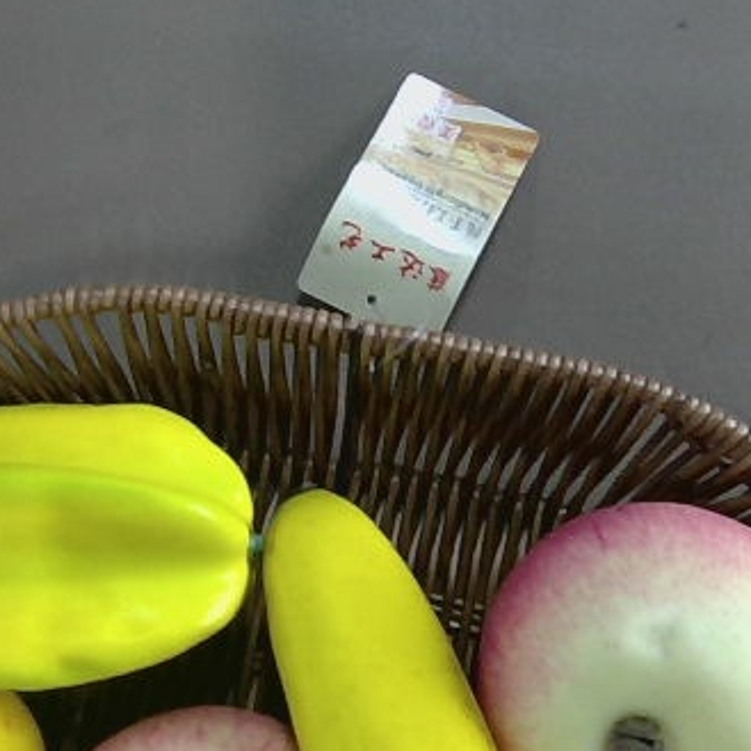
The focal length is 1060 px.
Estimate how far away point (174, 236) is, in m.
0.305
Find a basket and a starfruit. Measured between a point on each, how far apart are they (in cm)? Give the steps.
Basket: at (473, 443), depth ≈ 27.6 cm
Starfruit: at (21, 546), depth ≈ 23.1 cm
Difference across the image ≈ 10.6 cm
Depth difference = 27.6 - 23.1 = 4.5 cm
Distance = sqrt(difference across the image^2 + depth difference^2) = sqrt(10.6^2 + 4.5^2) = 11.5 cm
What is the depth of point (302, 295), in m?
0.301
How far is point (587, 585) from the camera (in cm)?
22.0
